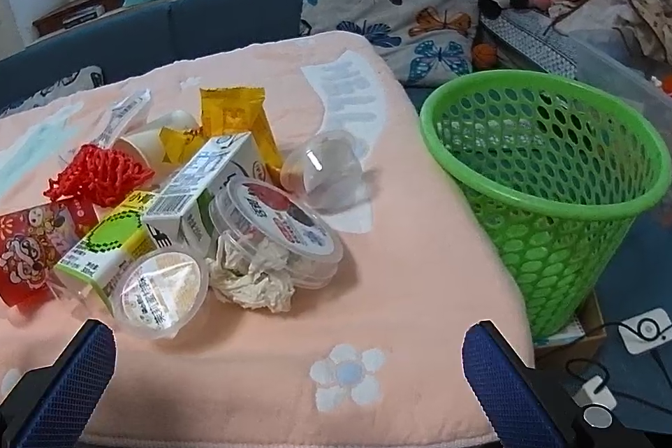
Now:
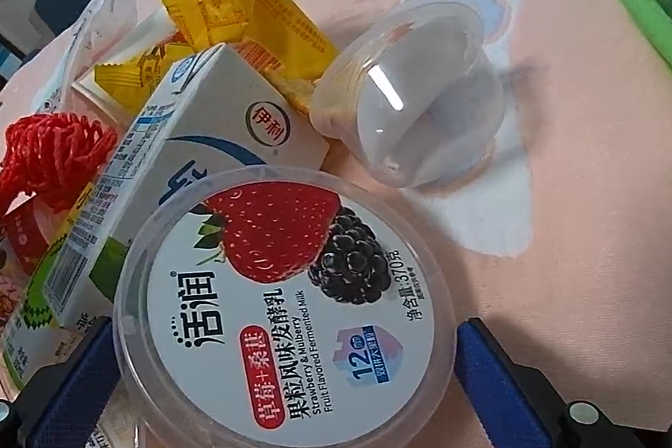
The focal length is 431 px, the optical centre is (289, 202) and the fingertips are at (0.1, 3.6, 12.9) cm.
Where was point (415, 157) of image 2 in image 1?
[316, 200]
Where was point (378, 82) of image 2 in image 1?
[312, 160]
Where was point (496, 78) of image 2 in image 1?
[360, 171]
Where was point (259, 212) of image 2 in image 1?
[268, 192]
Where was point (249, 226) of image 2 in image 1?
[264, 195]
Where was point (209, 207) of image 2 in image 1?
[248, 185]
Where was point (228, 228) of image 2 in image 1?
[257, 193]
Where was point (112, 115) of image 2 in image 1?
[147, 161]
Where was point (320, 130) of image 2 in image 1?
[281, 179]
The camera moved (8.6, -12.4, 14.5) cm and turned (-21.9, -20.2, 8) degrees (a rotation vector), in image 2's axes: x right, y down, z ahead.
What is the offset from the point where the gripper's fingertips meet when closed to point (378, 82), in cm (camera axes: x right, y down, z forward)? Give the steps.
Same point in image 1: (312, 160)
Lens distortion: small
With the camera's turn undone = (312, 160) rotated by (21.9, 20.2, -8) degrees = (469, -52)
Disparity in y = -52 - 82 = -134 px
Pixels from centre = -52 - 202 = -254 px
Depth = (focal length * move down - pixels from centre * move ahead) / disparity = (431 * (-12.4) - (-254) * 14.5) / (-134) = (-5344.4 - (-3683)) / (-134) = -1661.4 / (-134) = 12.4 cm
Right of the camera ~ 2.7 cm
Down from the camera ~ -3.6 cm
Offset = (right, down, depth) - fingertips = (2.7, -3.6, 12.4) - (0.1, 3.6, 12.9) = (2.6, -7.2, -0.5) cm
Would the fingertips close on that exact spot? no
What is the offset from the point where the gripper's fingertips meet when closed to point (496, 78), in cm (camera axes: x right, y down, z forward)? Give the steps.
Same point in image 1: (360, 171)
Lens distortion: too large to triangulate
Estimated depth ~ 12.0 cm
Right of the camera ~ 6.5 cm
Down from the camera ~ -3.9 cm
Offset = (right, down, depth) - fingertips = (6.5, -3.9, 12.0) - (0.1, 3.6, 12.9) = (6.4, -7.5, -0.9) cm
Would the fingertips close on that exact spot? no
